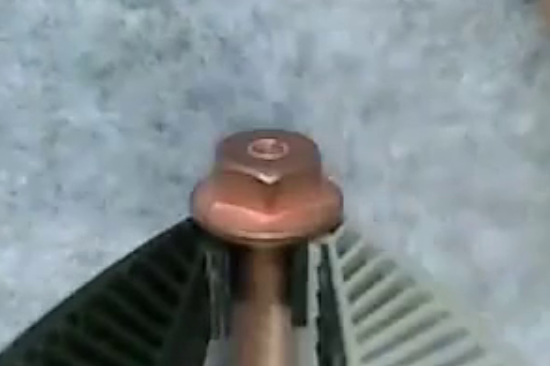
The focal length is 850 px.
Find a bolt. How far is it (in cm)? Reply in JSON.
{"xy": [263, 198], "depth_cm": 11.0}
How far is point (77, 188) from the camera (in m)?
0.126
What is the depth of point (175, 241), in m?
0.115
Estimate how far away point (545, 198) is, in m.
0.125
